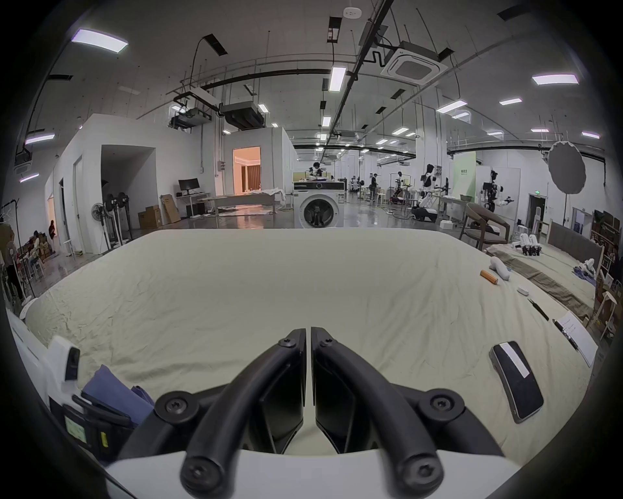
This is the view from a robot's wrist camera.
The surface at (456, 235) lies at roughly 316 centimetres from the camera.
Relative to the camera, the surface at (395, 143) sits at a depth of 712 centimetres.
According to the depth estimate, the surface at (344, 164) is 737 centimetres from the camera.
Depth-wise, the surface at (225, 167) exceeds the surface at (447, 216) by 95 centimetres.
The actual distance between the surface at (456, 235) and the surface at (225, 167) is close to 774 centimetres.
